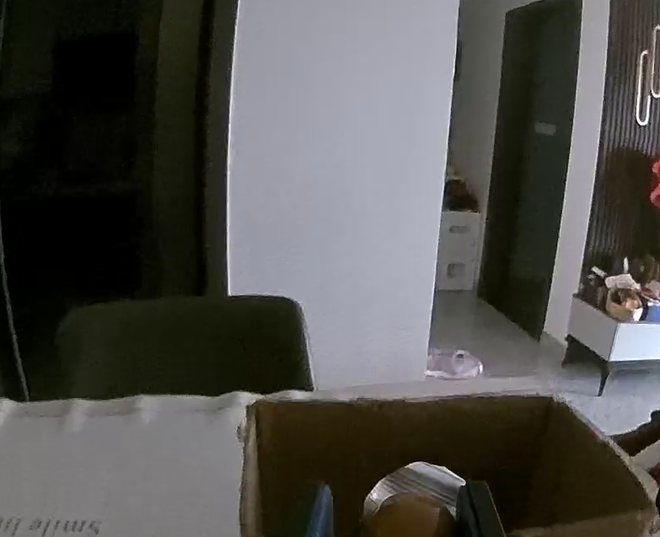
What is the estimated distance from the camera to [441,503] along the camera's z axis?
0.106 meters

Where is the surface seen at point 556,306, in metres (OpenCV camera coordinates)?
(1.233, 0.180, 2.641)

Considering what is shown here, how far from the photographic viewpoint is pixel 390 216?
142.8 centimetres

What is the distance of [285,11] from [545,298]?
224.4 cm

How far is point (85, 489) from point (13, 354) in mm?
1248

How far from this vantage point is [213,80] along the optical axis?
4.118 ft

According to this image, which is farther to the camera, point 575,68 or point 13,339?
point 575,68

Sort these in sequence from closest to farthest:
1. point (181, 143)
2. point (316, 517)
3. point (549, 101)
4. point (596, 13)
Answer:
point (316, 517) < point (181, 143) < point (596, 13) < point (549, 101)

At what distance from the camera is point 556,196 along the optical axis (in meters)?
2.735

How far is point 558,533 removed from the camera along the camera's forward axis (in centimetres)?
21.3

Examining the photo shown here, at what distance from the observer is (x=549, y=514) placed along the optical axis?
340mm

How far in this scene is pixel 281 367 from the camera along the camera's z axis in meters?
0.701

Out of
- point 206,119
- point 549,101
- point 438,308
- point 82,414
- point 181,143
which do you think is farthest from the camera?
point 438,308

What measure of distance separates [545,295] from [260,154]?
2.104m

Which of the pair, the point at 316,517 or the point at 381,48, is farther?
the point at 381,48

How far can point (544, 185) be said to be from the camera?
9.477 feet

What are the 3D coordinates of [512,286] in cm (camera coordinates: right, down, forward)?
(119.1, 9.5, 325.3)

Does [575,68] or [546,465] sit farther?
[575,68]

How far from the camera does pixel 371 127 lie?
4.453ft

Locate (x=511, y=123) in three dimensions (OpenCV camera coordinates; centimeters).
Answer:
(117.1, -100.9, 324.2)

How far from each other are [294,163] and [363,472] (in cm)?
108.5

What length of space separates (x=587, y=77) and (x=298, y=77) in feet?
5.833

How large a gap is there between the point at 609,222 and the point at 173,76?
2.106 m
